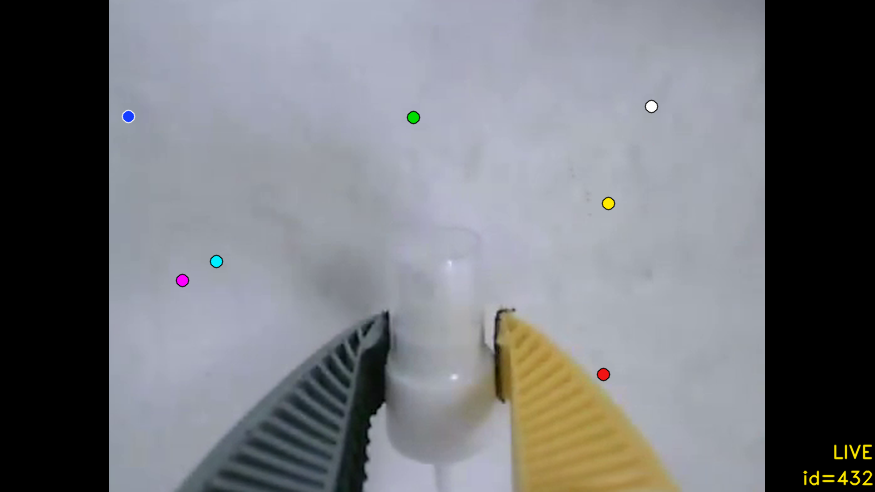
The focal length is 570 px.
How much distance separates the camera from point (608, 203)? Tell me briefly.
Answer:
The range from the camera to point (608, 203) is 5.4 inches.
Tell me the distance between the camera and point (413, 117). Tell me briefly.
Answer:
The scene depth at point (413, 117) is 5.3 inches.
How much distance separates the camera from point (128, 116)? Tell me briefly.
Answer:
The distance from the camera to point (128, 116) is 5.4 inches.
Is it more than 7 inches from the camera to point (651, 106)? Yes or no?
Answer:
no
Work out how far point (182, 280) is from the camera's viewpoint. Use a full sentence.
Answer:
Relative to the camera, point (182, 280) sits at a depth of 5.8 inches.
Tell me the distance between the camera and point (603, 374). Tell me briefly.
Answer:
The range from the camera to point (603, 374) is 5.9 inches.
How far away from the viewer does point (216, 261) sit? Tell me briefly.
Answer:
By my estimate, point (216, 261) is 5.8 inches from the camera.
